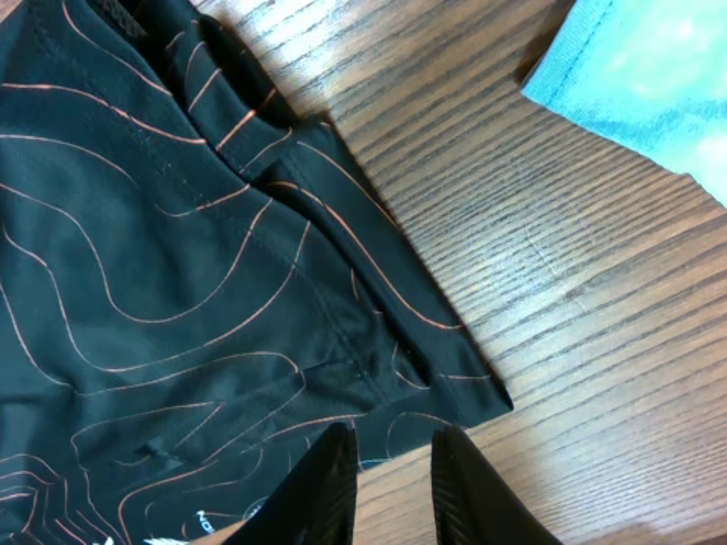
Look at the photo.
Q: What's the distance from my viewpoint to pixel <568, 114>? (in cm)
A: About 14.1 cm from the camera.
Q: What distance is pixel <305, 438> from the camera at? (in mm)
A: Looks like 215 mm.
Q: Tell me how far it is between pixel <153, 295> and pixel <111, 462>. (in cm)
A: I'd say 10.0 cm.
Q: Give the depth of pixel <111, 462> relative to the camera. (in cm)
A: Close to 22.9 cm.
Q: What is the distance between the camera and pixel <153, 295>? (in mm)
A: Depth: 180 mm.
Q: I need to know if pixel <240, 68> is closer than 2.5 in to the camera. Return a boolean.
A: False
